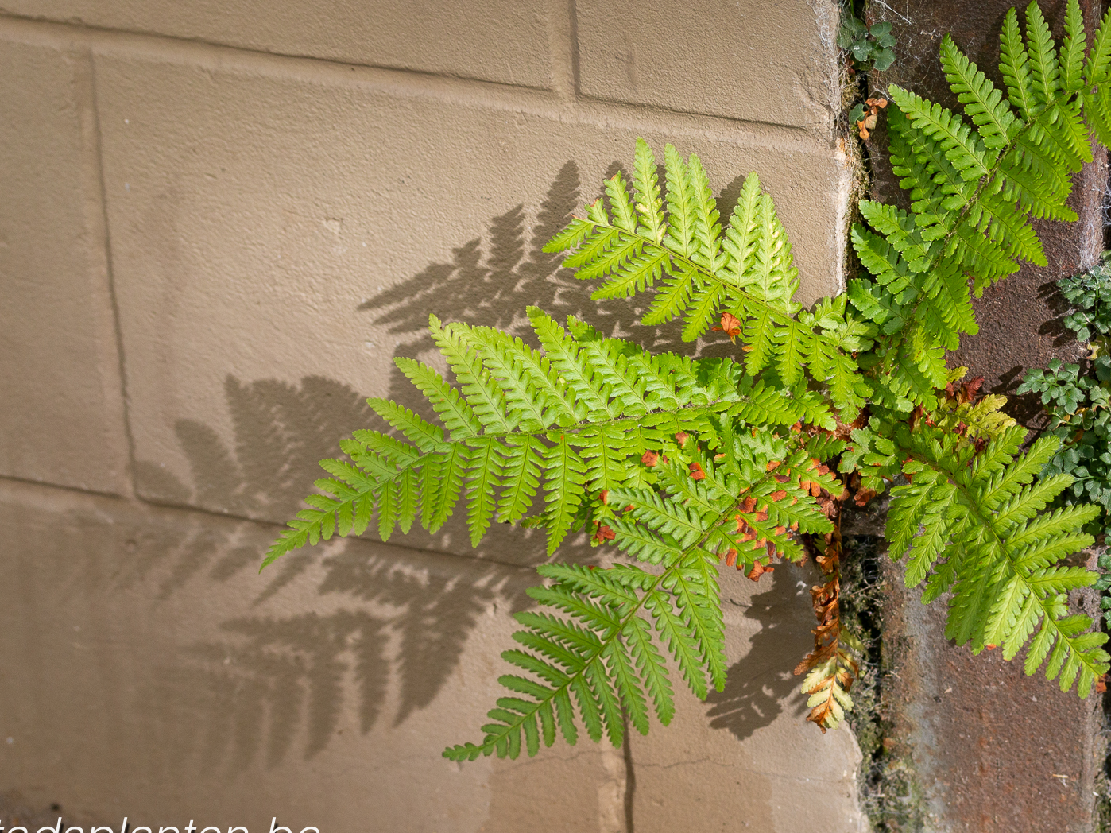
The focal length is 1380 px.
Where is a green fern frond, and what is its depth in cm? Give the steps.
Position in the image: (528, 429)
Edge pixels: (271, 550), (816, 398)
Size in the image = √((816 - 271)² + (550 - 398)²) = 566 px
True size ≈ 22.1 cm
Distance from the camera = focal length · true size / size in the image = 1380 · 22.1 / 566 = 53.9 cm
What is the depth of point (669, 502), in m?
0.56
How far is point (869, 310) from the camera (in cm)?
57.1
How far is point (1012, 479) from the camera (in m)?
0.53
